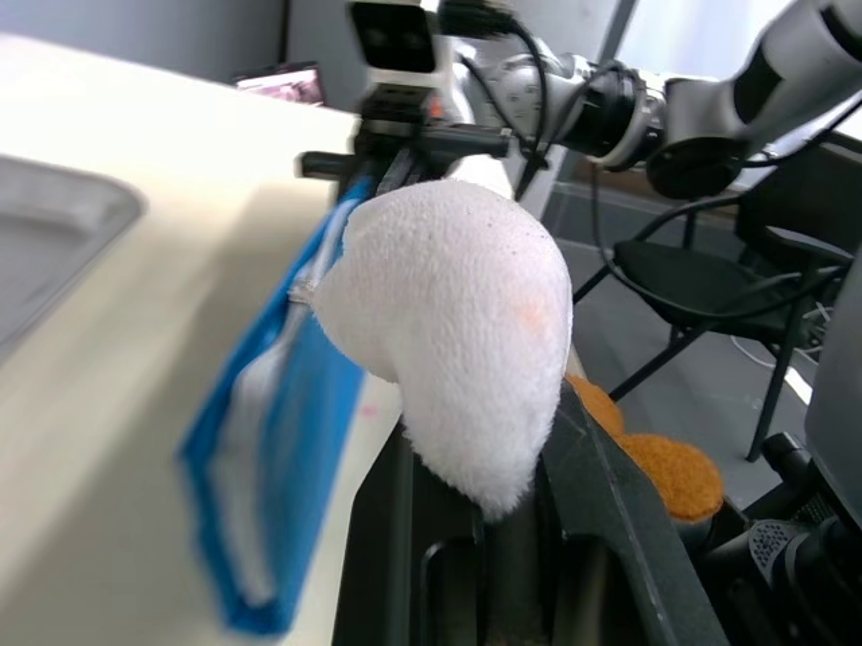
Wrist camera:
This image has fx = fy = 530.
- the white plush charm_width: 2.8 centimeters
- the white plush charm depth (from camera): 6.4 centimeters
